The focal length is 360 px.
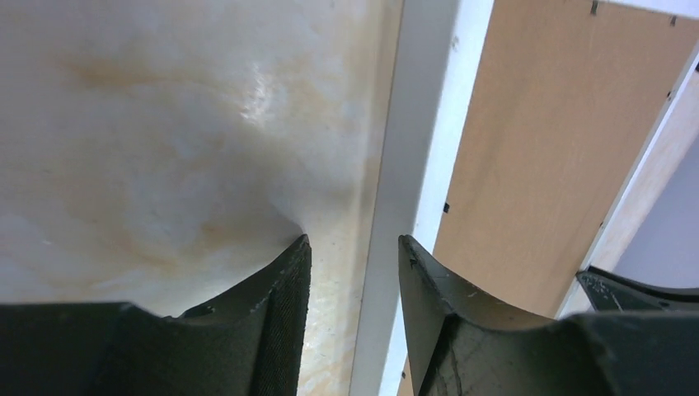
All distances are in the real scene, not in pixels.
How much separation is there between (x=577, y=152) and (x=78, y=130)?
309 mm

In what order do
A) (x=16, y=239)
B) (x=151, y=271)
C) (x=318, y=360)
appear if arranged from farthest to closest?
(x=318, y=360)
(x=151, y=271)
(x=16, y=239)

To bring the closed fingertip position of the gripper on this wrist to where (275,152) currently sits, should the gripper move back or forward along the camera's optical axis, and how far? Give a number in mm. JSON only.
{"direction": "back", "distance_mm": 24}

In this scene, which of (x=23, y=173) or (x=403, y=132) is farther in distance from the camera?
(x=403, y=132)

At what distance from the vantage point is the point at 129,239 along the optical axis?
0.352 ft

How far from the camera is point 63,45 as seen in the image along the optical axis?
0.08 m

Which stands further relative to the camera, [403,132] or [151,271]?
[403,132]

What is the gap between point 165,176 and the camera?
0.346 feet

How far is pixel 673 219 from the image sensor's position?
2.260 ft

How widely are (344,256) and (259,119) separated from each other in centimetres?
8.3

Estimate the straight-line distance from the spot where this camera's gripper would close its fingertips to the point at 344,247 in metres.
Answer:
0.02

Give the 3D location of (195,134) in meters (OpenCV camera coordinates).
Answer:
(-0.048, -0.019, 0.106)

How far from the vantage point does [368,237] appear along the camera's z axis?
0.18 m

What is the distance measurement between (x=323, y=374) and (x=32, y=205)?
171mm

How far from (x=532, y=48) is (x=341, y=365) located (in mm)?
211

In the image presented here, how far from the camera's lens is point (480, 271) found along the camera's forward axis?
0.877ft

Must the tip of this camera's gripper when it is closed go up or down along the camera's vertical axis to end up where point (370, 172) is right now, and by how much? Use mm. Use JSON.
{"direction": "up", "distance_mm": 30}

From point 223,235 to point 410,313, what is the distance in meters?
0.07

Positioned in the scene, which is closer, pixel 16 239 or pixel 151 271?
pixel 16 239

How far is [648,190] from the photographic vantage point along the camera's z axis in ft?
1.90

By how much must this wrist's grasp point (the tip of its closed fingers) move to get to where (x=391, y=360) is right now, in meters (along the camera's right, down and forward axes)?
(0.020, 0.073, 0.054)

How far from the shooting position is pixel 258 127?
117mm

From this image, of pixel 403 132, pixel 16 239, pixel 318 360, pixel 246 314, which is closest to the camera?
pixel 246 314

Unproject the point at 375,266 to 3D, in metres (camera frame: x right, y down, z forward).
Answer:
(0.010, 0.035, 0.183)

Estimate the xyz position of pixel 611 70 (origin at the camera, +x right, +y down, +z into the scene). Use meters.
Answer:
(0.181, -0.090, 0.250)

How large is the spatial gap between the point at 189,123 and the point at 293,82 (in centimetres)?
3.5

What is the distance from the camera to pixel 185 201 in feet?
0.37
